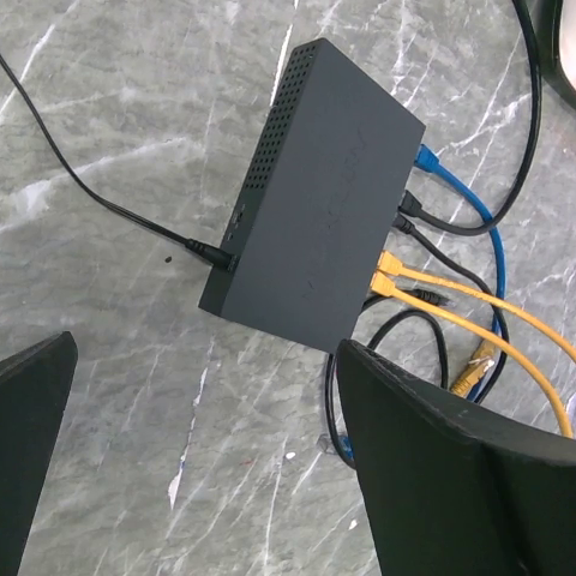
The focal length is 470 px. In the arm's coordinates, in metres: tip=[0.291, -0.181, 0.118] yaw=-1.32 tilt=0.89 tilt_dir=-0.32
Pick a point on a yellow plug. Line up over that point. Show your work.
Yellow plug: at (483, 359)
Spot straight below the gripper: (97, 295)
Gap right in the image ≈ 0.332 m
Gap up in the image ≈ -0.083 m
Image right, in the arm's axes = (cos(yaw), sin(yaw)) = (cos(-1.32), sin(-1.32)) = (0.248, -0.969)
Image up, in the arm's axes = (-sin(yaw), cos(yaw)) = (0.969, 0.248)
Move = gap right × image right + gap up × image up = 0.332 × (0.248, -0.969) + (-0.083) × (0.969, 0.248) = (0.002, -0.342) m
Target = tip + move = (0.291, -0.181) + (0.002, -0.342) = (0.293, -0.523) m
Length of the move = √(0.002² + (-0.342)²) = 0.342 m
Lined up to begin with (within 0.02 m)? 0.342 ≥ 0.02, so no
